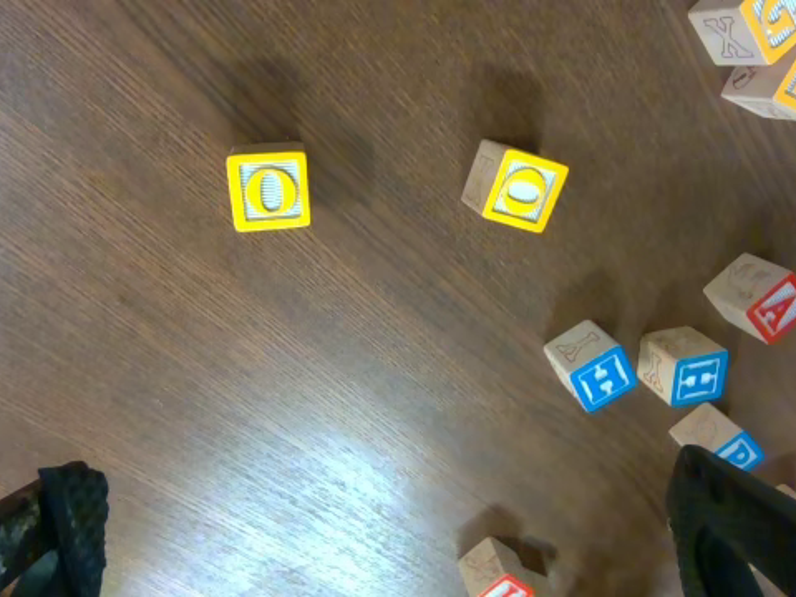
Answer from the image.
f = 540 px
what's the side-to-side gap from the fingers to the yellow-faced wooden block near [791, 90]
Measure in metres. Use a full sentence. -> Lining my fingers up with the yellow-faced wooden block near [791, 90] takes a sideways move of 0.18 metres to the right.
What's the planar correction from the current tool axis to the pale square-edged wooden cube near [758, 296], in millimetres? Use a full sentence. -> To line the gripper up with the pale square-edged wooden cube near [758, 296] in its own frame, it should move 197 millimetres to the right and 45 millimetres down.
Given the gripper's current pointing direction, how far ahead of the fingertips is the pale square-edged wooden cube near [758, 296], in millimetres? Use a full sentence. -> In the gripper's forward direction, the gap from the tips to the pale square-edged wooden cube near [758, 296] measures 173 millimetres.
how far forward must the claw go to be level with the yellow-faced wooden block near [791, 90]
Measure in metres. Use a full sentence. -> Along where the gripper points, the separation between its tips and the yellow-faced wooden block near [791, 90] is 0.17 metres.
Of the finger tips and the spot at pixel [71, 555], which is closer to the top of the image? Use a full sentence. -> The finger tips are closer to the top edge than the spot at pixel [71, 555].
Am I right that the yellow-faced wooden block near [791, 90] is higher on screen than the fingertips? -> Yes.
